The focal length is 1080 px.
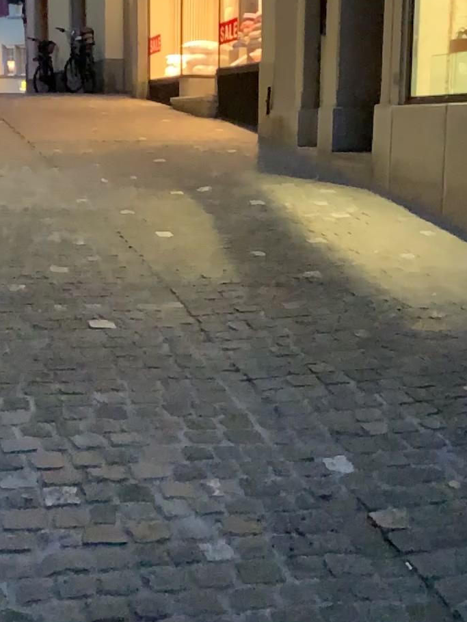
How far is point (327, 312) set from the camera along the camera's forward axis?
4.57 m

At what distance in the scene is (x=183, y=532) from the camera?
2688 mm

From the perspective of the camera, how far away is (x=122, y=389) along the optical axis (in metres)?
3.57

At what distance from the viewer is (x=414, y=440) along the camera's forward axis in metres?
3.34

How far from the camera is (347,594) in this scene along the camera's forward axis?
8.13 ft

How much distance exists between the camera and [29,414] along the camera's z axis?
3.30m

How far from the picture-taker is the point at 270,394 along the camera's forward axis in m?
3.64

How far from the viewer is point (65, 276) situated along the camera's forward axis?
16.2 ft

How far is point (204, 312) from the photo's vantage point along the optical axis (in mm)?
4509
